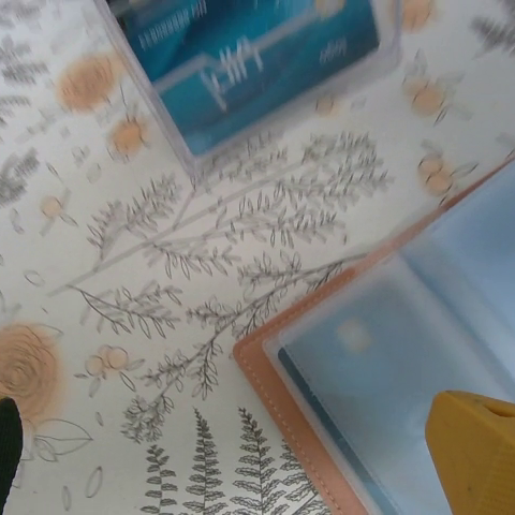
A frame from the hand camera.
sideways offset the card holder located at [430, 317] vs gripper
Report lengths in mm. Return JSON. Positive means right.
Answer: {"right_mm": 76}
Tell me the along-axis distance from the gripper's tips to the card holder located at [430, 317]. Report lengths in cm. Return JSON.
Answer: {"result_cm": 6.0}
